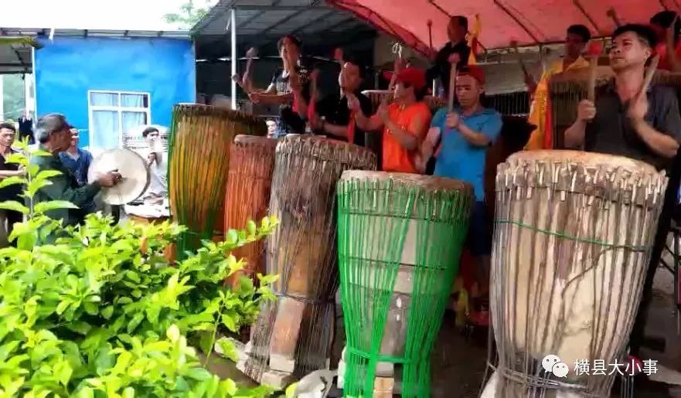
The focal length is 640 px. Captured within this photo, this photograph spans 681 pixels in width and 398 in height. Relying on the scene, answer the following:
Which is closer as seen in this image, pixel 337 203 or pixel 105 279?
pixel 105 279

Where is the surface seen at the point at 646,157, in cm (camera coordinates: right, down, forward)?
(115, -16, 239)

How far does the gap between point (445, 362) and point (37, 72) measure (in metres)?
8.58

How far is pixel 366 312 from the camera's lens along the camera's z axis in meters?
2.39

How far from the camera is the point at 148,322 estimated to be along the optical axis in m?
1.32

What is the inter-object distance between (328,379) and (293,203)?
0.77 meters

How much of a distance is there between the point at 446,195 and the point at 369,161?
0.58 m

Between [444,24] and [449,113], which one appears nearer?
[449,113]

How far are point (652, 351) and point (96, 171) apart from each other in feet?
10.7

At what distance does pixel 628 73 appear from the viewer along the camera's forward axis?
2.41m

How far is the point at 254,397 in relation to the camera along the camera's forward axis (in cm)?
113

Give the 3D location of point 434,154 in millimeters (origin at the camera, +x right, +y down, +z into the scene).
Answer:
(482, -225, 3254)

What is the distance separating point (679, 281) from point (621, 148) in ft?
6.97

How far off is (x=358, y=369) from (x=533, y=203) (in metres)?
0.94

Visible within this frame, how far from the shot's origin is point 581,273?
189 cm

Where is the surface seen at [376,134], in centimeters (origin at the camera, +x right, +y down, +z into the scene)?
(22, -40, 395)

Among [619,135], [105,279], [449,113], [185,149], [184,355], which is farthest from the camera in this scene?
[185,149]

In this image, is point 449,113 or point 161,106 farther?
point 161,106

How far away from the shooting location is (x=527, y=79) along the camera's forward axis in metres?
4.14

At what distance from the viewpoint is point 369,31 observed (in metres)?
10.1

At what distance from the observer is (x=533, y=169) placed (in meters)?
1.94

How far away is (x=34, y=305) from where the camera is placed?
118cm

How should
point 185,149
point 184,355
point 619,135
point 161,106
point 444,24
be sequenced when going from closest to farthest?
1. point 184,355
2. point 619,135
3. point 185,149
4. point 444,24
5. point 161,106
